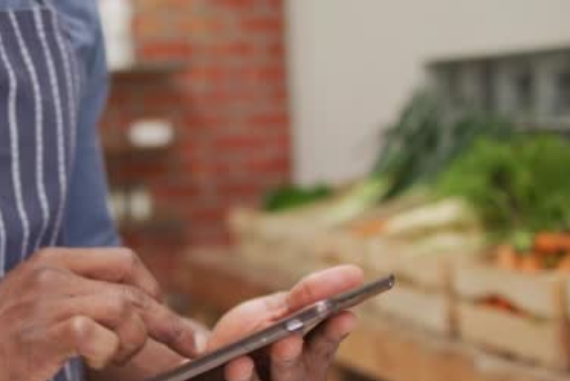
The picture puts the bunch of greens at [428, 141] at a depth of 3.40 meters.
